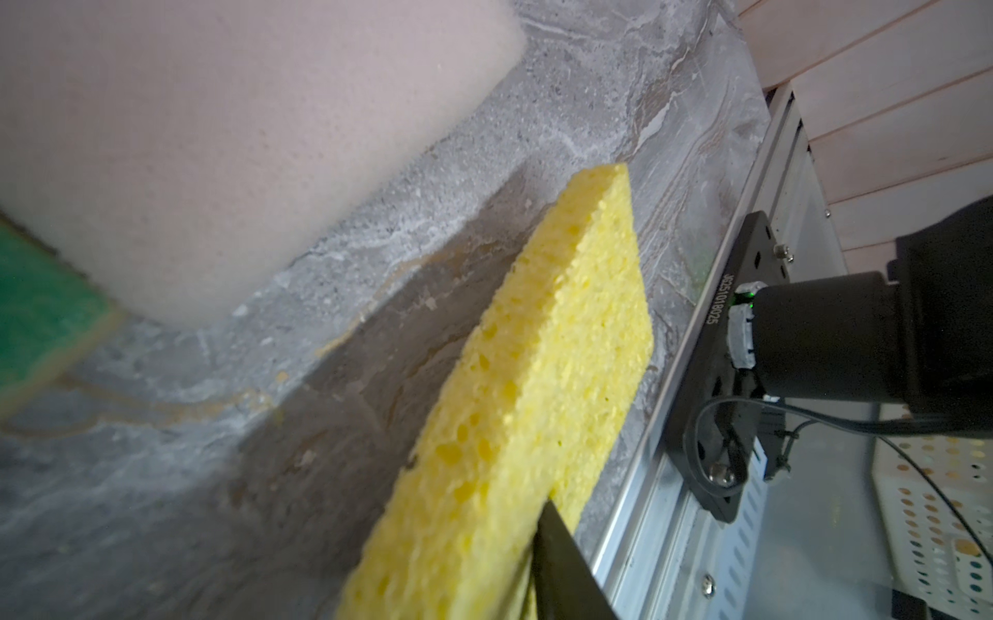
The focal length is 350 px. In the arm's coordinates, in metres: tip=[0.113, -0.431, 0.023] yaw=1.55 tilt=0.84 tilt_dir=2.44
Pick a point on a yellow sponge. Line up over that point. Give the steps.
Yellow sponge: at (537, 365)
Where the gripper would land: (467, 502)
Offset right in the image: about -0.010 m (measured in the arm's xy plane; from this camera angle, the point appears right of the landing spot)
Offset up in the image: about 0.037 m
Image right, in the arm's axes = (cos(yaw), sin(yaw)) = (cos(1.55), sin(1.55)) = (0.021, 1.000)
Image up, in the arm's axes = (-sin(yaw), cos(yaw)) = (-1.000, 0.021)
Move = offset right * image right + offset up * image up = -0.010 * (0.021, 1.000) + 0.037 * (-1.000, 0.021) = (-0.037, -0.009) m
New position = tip + move = (0.113, -0.431) + (-0.037, -0.009) = (0.076, -0.440) m
Length of the move = sqrt((-0.037)^2 + (-0.009)^2) = 0.038 m
Lined up to begin with (within 0.02 m)? 0.038 >= 0.02, so no
